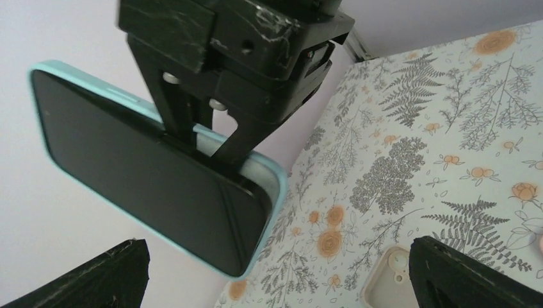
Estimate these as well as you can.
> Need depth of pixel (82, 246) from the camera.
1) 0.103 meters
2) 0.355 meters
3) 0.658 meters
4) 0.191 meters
2) 0.355 meters
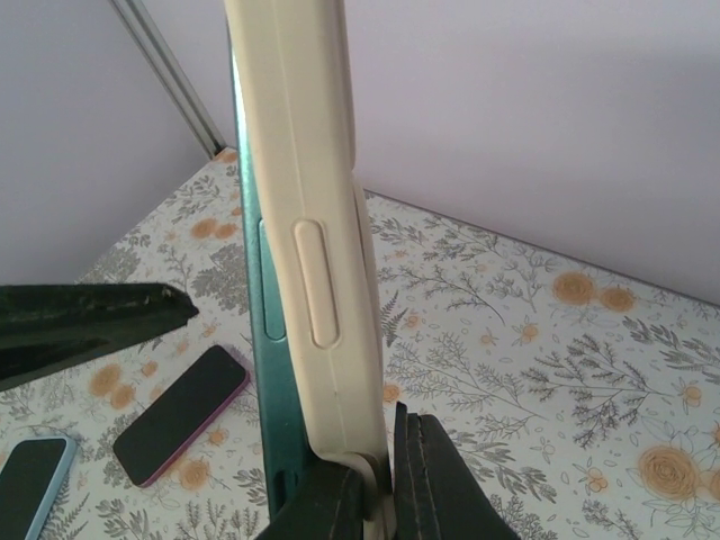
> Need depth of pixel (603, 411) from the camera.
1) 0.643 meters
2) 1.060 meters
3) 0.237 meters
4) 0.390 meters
4) 0.390 meters
